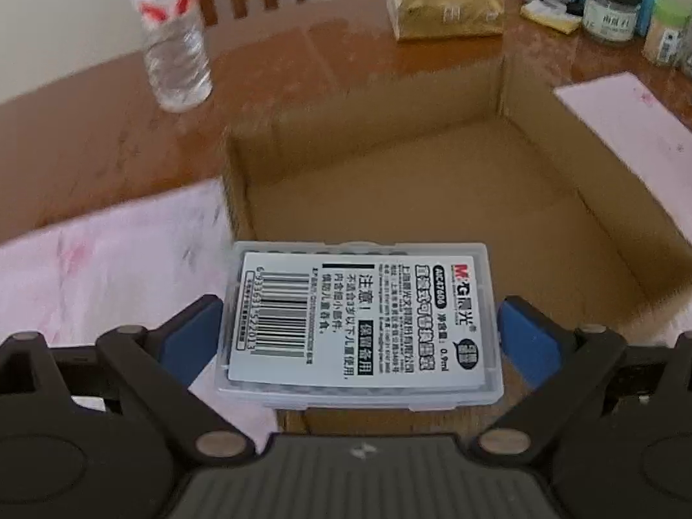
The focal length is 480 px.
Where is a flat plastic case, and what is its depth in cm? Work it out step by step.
Pixel: (361, 316)
Endpoints: (223, 324), (497, 327)
Size in pixels = sqrt((497 - 223)^2 + (327 - 324)^2) = 274 px
Real size ≈ 8.2 cm
Depth = focal length * real size / size in pixels = 480 * 8.2 / 274 = 14.4 cm
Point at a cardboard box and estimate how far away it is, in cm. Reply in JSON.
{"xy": [594, 155], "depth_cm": 31.8}
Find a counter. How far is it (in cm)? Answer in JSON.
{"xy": [109, 136], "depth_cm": 46.1}
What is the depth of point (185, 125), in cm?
46.4
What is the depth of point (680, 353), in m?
0.078
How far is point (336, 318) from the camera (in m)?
0.140
